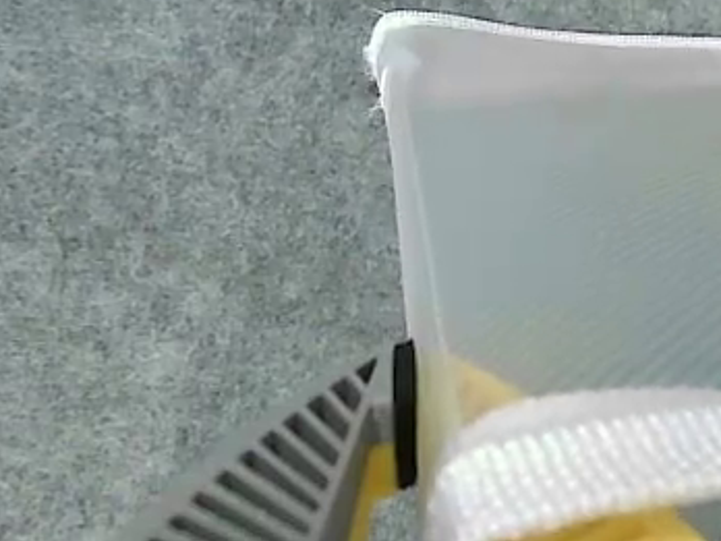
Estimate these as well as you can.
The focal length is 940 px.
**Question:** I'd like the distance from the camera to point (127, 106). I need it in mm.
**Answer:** Maybe 281 millimetres.

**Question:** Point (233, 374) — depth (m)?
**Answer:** Depth: 0.276 metres.

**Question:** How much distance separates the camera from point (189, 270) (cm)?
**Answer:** I'd estimate 27.8 centimetres.

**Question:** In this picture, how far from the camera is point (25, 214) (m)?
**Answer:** Close to 0.278 metres.

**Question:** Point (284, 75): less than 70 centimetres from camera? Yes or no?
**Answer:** yes

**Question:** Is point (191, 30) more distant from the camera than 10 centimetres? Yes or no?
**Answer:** yes

